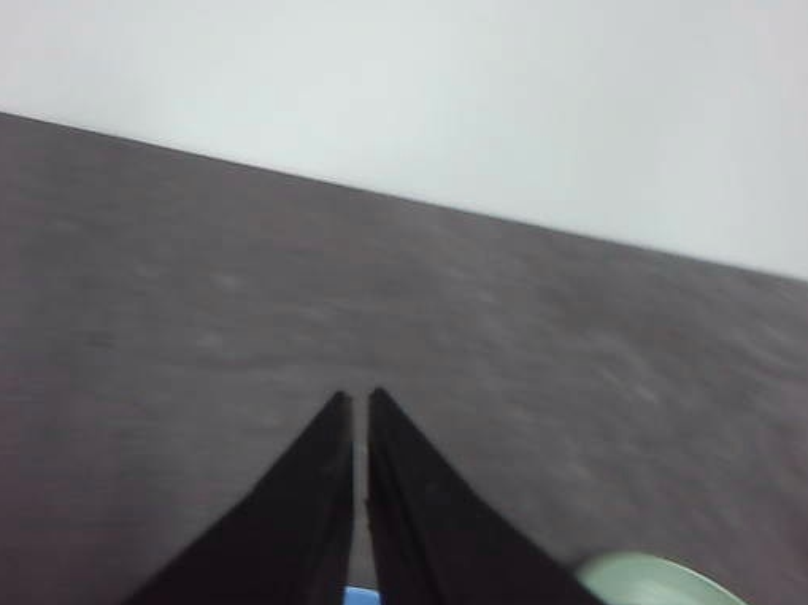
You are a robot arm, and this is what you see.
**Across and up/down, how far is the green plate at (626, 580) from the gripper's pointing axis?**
Move 17.6 cm right and 31.1 cm down.

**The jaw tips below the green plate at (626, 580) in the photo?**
No.

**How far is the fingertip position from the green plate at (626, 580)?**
The green plate is 44.7 cm away.

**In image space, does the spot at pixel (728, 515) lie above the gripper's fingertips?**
No.

